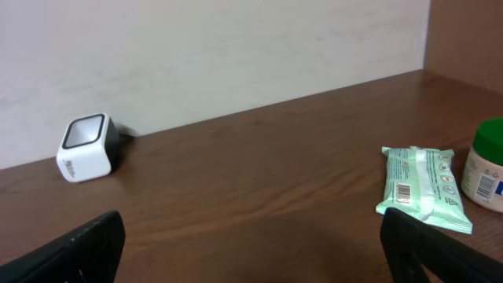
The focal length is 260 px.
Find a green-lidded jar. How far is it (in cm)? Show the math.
Location: (486, 166)
Edge pixels: (482, 123), (482, 206)
Span in pixels = 206 − 123 = 83 px
Real span ≈ 9.1 cm
Depth = focal length × real span / span in pixels = 260 × 9.1 / 83 = 28.5 cm
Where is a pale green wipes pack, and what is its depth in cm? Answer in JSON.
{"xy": [422, 187], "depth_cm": 29.1}
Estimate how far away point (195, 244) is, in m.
0.308
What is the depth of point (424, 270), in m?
0.078
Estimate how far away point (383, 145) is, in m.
0.408
